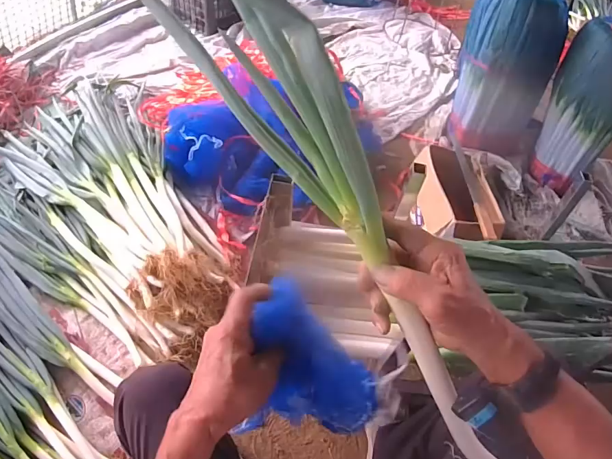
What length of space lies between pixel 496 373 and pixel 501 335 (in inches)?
1.94

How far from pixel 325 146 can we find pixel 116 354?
79.6cm

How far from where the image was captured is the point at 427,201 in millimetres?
1053

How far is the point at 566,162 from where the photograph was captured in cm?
127.7

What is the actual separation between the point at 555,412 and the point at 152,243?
0.877 m

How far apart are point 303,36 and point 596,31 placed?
127.0cm

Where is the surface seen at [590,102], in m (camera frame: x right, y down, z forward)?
(0.906, -0.395, 1.082)

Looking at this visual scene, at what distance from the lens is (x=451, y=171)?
1.083 m

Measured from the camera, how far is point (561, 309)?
0.742 meters

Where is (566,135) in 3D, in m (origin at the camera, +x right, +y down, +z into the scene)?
(0.883, -0.312, 1.214)

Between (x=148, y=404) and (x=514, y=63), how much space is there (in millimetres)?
1300

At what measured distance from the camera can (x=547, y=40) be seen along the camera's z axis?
3.474 feet

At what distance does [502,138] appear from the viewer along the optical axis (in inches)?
53.90

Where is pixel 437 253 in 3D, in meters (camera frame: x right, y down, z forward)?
(0.110, 0.020, 0.344)

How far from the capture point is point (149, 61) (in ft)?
5.252

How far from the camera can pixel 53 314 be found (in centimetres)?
90.3

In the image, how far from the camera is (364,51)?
1770 millimetres
